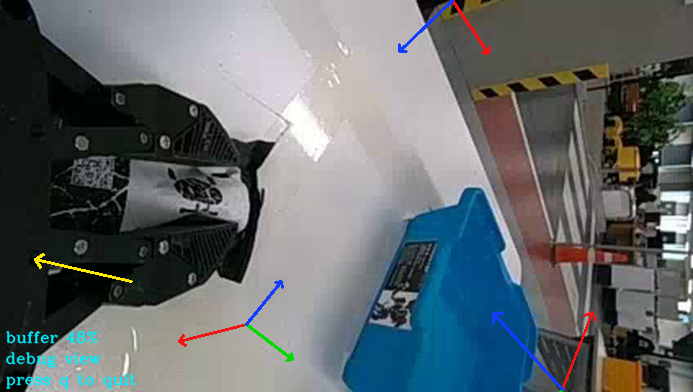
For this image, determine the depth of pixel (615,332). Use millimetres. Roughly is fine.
5844 mm

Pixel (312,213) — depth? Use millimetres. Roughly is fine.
286 mm

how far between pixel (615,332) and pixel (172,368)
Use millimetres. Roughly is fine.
7596 mm

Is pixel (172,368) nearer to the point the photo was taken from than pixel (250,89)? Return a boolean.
True

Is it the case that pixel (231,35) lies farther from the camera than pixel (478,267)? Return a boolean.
False

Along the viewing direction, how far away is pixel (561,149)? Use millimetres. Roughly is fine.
4862 mm

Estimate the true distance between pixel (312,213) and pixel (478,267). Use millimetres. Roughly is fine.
245 mm

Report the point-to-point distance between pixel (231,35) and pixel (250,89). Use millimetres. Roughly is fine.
37 mm

